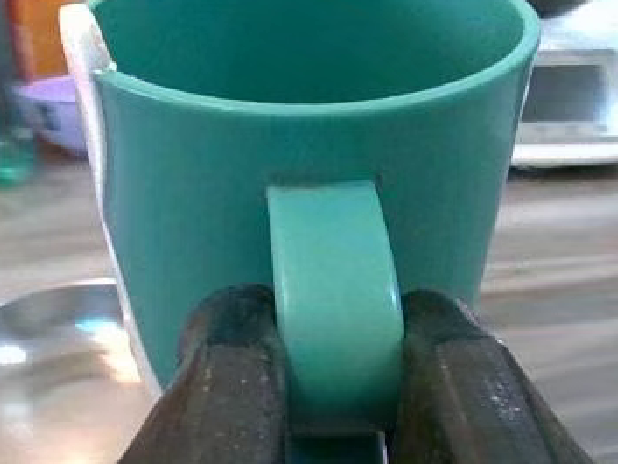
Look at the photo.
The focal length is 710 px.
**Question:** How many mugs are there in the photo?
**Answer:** One mug.

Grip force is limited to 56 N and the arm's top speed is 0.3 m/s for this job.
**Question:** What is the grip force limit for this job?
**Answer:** The grip force limit is 56 N.

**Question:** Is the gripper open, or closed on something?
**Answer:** The gripper is closed on the mug's handle.

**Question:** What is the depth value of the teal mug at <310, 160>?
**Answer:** 9.4 centimetres

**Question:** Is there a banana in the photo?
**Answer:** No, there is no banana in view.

